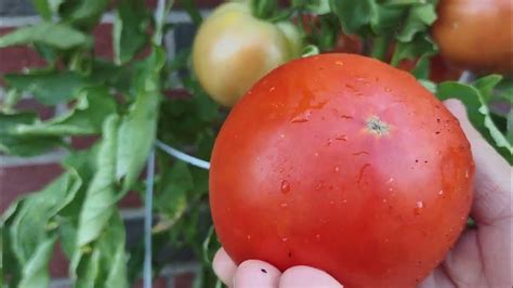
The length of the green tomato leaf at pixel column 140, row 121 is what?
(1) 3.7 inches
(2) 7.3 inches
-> 1
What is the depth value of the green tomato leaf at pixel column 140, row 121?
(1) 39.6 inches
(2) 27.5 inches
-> 2
